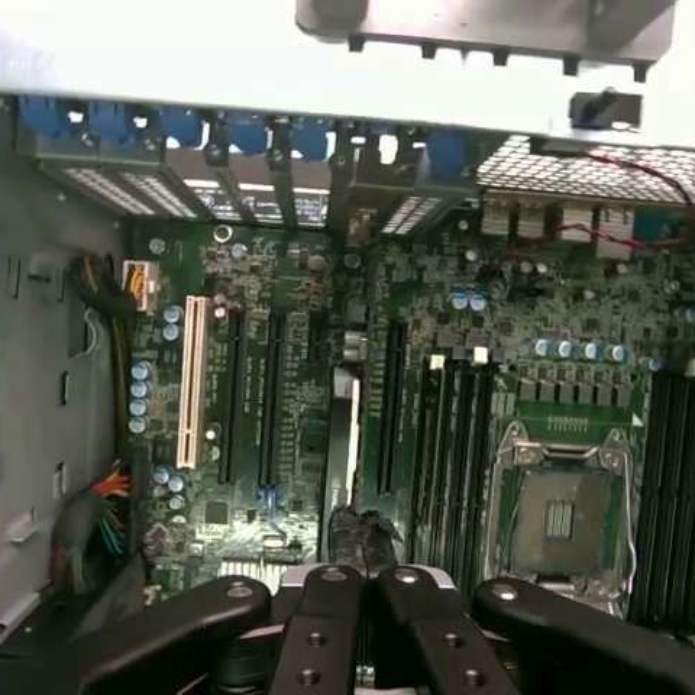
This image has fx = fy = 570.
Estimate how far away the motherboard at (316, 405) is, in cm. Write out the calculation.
Real span ≈ 27.2 cm
Edges: (130, 403), (650, 409)
Span in the image = √((650 - 130)² + (409 - 403)²) = 520 px
Depth = focal length × real span / span in the image = 570 × 27.2 / 520 = 29.8 cm
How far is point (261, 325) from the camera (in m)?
0.294
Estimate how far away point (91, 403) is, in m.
0.264
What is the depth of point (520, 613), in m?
0.095
